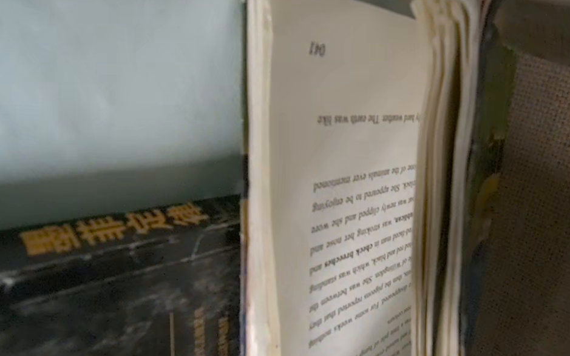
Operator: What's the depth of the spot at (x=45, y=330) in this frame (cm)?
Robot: 9.7 centimeters.
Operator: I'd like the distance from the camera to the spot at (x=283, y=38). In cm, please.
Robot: 9.6 centimeters.
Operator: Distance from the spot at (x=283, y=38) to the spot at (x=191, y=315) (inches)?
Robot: 2.8 inches.
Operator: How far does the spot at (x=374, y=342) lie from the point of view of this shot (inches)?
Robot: 5.3 inches.
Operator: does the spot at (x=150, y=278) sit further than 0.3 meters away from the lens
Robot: No.
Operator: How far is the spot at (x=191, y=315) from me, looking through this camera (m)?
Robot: 0.116 meters.
